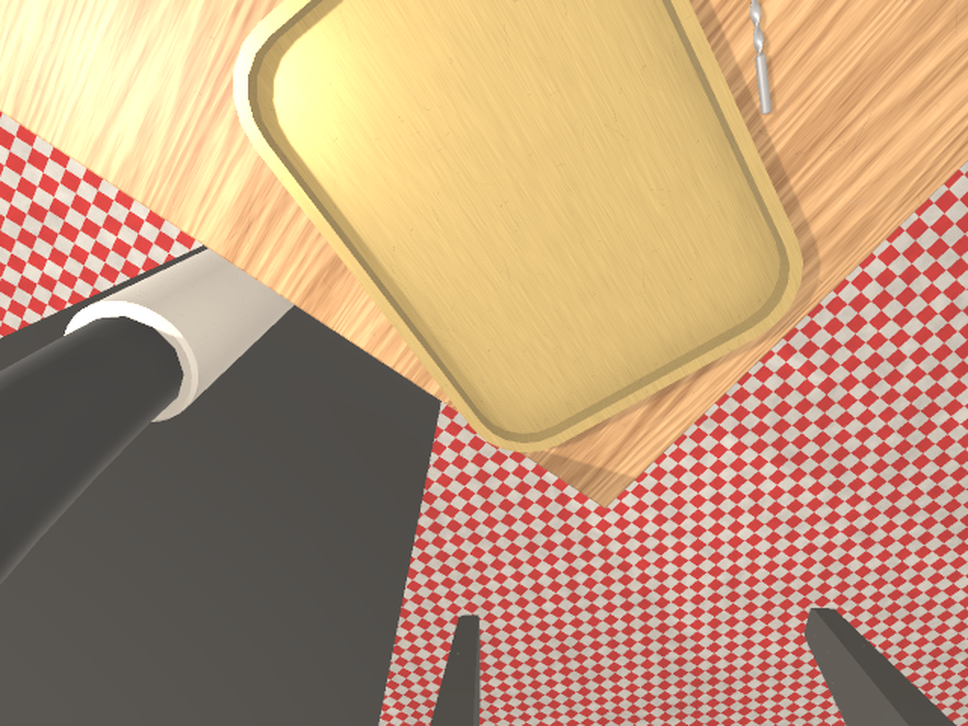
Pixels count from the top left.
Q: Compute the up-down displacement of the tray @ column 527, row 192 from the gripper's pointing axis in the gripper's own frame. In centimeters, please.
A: up 5 centimetres
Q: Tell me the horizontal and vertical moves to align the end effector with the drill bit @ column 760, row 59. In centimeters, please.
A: right 12 centimetres / up 12 centimetres
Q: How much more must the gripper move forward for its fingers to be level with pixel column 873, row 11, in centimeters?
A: about 28 centimetres
